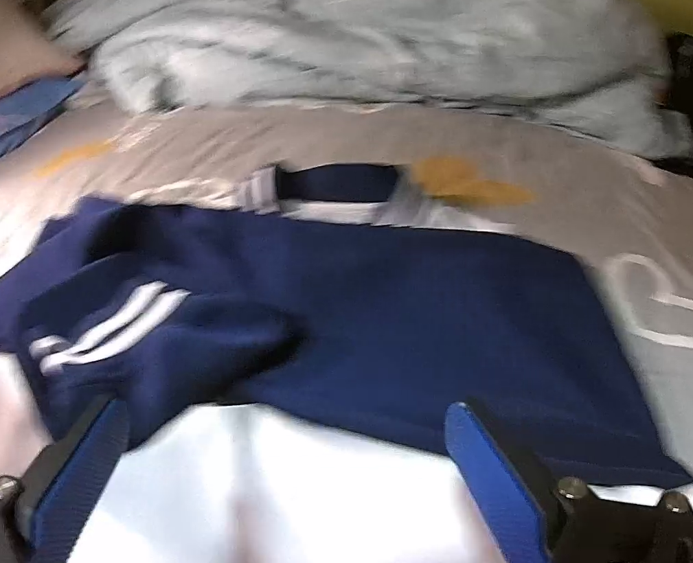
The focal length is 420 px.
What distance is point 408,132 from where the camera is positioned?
55.6cm

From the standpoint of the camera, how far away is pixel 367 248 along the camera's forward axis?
32.7 centimetres

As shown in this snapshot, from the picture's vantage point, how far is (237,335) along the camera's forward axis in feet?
0.781

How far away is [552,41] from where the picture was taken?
0.500 metres

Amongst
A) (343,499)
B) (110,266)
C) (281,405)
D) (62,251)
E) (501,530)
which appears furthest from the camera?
(62,251)

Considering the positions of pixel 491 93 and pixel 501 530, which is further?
pixel 491 93

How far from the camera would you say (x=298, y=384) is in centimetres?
22.2

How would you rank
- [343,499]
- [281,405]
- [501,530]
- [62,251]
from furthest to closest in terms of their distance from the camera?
[62,251]
[281,405]
[343,499]
[501,530]

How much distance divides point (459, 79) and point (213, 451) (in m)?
0.594

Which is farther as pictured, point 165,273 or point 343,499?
point 165,273

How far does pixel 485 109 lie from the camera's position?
2.031ft

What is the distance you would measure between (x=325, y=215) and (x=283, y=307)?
0.444 ft

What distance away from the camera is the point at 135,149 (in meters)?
0.563

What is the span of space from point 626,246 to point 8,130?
104.7cm

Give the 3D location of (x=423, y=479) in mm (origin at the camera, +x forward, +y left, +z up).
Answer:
(182, -39, -93)

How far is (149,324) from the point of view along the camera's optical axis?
0.775 feet

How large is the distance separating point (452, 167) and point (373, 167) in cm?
13.4

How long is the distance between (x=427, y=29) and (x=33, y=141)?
2.601 feet

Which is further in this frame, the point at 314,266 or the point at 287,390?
the point at 314,266

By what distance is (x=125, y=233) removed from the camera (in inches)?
12.39

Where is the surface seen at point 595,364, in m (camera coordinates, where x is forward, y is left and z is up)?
(0.224, -0.155, -0.049)

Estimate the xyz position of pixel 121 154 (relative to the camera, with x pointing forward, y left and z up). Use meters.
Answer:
(0.548, 0.331, 0.193)

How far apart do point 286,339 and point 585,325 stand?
0.200 metres
